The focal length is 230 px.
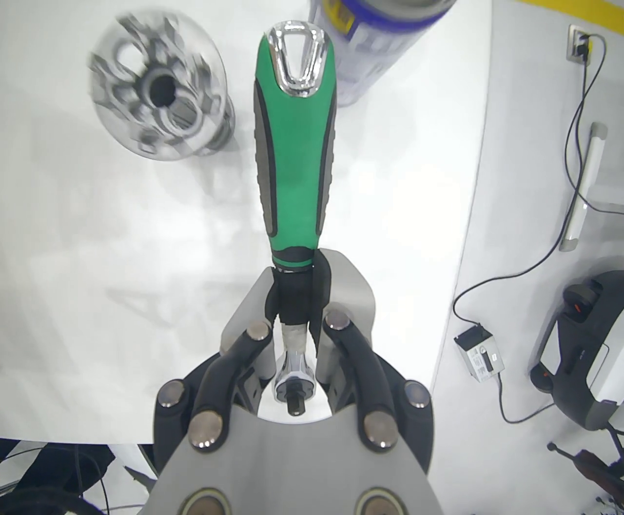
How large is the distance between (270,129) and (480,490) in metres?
2.376

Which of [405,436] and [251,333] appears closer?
[405,436]

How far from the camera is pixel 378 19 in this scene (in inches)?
2.48

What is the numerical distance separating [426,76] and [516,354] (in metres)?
1.359

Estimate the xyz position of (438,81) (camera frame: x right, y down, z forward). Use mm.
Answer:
(91, -121, 149)

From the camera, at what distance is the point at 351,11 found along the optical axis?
64 mm

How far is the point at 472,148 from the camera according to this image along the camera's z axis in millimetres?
165

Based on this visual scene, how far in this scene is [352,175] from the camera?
0.546 feet

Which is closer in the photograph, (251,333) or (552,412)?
(251,333)

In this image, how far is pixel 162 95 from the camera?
0.315 feet

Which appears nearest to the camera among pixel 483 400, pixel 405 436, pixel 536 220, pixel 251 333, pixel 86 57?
pixel 405 436

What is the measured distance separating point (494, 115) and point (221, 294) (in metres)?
0.988

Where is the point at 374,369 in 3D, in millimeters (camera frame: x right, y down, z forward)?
(21, 34, 71)

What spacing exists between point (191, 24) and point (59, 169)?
0.476ft

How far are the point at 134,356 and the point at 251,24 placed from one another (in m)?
0.269

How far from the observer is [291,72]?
0.069 m

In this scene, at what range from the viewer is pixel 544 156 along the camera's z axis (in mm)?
755

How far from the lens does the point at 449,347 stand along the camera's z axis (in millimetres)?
983

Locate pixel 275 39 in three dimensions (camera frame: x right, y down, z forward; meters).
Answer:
(-0.009, -0.067, 0.066)

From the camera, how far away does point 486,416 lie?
3.785 feet

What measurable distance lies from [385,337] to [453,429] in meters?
1.425

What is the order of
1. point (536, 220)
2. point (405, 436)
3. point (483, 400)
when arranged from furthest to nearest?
1. point (483, 400)
2. point (536, 220)
3. point (405, 436)
